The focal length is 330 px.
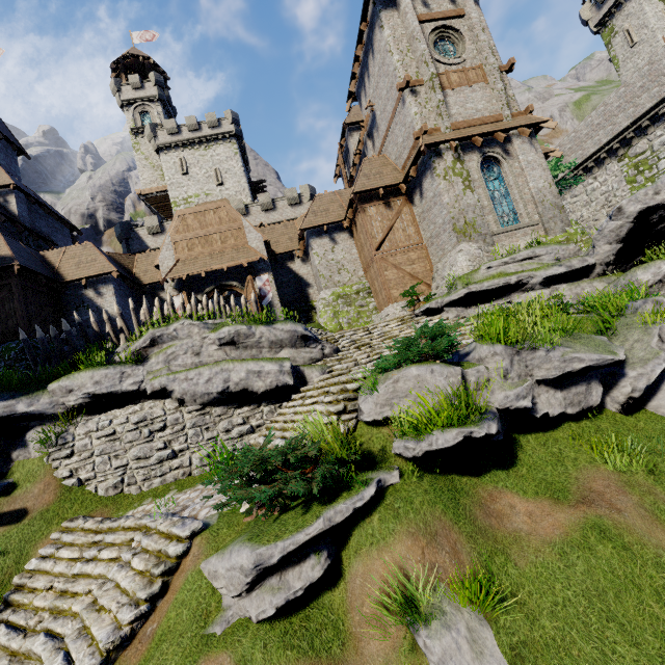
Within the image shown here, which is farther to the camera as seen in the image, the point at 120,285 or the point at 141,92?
the point at 141,92

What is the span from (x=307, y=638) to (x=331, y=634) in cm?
36

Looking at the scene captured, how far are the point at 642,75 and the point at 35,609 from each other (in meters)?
35.9

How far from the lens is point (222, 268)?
815 inches

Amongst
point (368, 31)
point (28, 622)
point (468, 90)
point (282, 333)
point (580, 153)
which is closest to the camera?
point (28, 622)

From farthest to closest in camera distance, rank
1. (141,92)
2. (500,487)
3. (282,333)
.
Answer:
(141,92)
(282,333)
(500,487)

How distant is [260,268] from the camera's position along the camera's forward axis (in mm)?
20688

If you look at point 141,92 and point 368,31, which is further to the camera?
point 141,92

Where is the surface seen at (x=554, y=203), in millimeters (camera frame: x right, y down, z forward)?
(10915, -6365, 16359)

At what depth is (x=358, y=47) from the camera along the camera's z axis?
1977 centimetres

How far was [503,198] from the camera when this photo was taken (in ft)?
54.9

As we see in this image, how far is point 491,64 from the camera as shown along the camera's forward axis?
666 inches

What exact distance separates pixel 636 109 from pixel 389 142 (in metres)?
16.1

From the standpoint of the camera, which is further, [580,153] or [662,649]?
[580,153]

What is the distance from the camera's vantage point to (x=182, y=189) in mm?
41781

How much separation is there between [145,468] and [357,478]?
26.3ft

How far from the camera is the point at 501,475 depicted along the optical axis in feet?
20.8

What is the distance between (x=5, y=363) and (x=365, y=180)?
19889mm

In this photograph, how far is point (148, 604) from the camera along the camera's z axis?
18.1 feet

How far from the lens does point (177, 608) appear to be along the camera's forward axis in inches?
208

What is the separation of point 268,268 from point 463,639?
754 inches

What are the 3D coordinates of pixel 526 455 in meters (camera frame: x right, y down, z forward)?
(3.90, 2.48, 6.70)

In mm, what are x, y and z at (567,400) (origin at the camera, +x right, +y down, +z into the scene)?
(4924, 1424, 6957)
